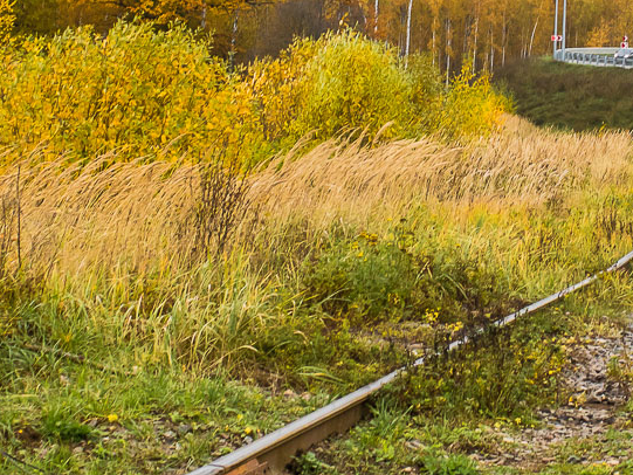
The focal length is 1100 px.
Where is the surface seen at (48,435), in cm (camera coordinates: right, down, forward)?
(-128, 94, 540)

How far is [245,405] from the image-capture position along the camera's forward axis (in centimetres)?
612

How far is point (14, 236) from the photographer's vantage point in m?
7.40

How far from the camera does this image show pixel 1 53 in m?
13.3

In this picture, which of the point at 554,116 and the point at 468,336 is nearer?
the point at 468,336

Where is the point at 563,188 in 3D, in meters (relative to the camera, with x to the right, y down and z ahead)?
(3.94, -0.77, 17.35)

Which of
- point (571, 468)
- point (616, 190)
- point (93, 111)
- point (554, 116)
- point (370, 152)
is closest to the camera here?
point (571, 468)

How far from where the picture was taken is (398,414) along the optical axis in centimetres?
602

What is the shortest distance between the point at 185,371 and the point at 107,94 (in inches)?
214

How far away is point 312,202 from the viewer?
35.3 ft

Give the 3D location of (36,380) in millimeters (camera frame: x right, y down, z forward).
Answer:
(-1522, 777, 6138)

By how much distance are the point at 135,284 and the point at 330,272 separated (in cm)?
208

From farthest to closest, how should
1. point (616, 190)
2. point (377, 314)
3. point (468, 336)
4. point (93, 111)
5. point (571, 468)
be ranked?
point (616, 190) > point (93, 111) > point (377, 314) > point (468, 336) > point (571, 468)

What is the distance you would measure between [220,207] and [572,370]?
307 cm

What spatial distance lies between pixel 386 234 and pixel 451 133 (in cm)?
1097

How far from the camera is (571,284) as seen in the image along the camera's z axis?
32.3ft

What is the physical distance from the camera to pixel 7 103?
431 inches

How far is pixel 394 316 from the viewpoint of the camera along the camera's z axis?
867 centimetres

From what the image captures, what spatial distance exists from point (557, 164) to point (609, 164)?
320cm

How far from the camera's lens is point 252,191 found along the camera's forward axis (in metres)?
10.1

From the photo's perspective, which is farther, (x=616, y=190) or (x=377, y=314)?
(x=616, y=190)

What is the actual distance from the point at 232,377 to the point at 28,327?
50.0 inches
